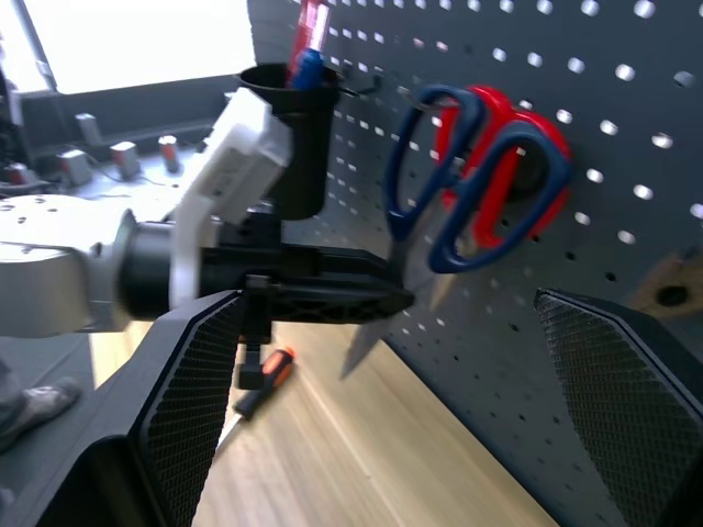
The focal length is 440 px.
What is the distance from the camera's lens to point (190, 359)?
7.3cm

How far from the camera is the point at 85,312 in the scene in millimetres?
194

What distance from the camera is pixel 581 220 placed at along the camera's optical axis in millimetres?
216

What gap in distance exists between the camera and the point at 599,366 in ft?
0.27

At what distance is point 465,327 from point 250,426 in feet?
0.70

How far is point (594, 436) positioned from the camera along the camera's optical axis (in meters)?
0.08

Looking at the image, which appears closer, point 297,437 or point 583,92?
point 583,92

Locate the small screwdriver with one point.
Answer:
(263,381)

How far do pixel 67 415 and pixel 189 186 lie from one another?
1.32 metres

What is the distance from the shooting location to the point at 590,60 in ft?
0.62

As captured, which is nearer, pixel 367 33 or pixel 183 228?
pixel 183 228

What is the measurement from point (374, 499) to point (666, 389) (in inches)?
12.50

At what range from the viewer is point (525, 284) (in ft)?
0.88

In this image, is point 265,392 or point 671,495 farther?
point 265,392

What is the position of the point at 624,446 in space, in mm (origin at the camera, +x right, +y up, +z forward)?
(48, -32, 74)

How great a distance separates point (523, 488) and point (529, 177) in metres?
0.26

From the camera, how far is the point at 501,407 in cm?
33.7

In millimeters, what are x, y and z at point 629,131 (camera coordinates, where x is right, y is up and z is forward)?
(122, 57, 185)
